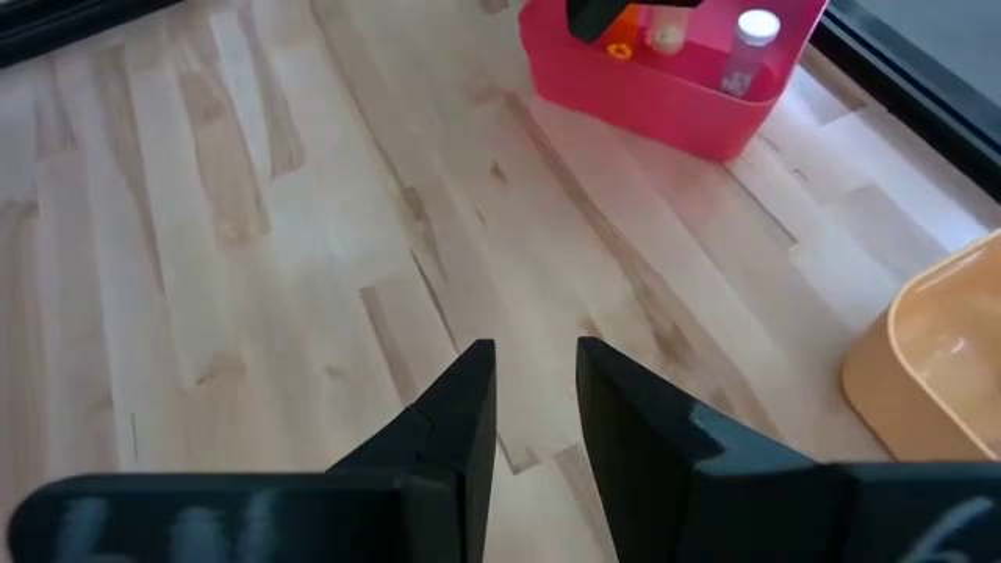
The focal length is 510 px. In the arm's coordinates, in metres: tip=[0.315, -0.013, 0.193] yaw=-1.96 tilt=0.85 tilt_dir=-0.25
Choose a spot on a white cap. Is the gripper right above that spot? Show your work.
White cap: at (759, 24)
Spot straight below the gripper: (571, 477)
Gap right in the image ≈ 0.141 m
Gap up in the image ≈ 0.273 m
Image right, in the arm's axes = (cos(yaw), sin(yaw)) = (cos(-1.96), sin(-1.96)) = (-0.379, -0.925)
Image up, in the arm's axes = (-sin(yaw), cos(yaw)) = (0.925, -0.379)
Move = gap right × image right + gap up × image up = 0.141 × (-0.379, -0.925) + 0.273 × (0.925, -0.379) = (0.199, -0.234) m
Goal = tip + move = (0.315, -0.013) + (0.199, -0.234) = (0.514, -0.247) m
Distance to move = √(0.199² + (-0.234)²) = 0.307 m
Lined up (within 0.02 m)? 0.307 ≥ 0.02, so no
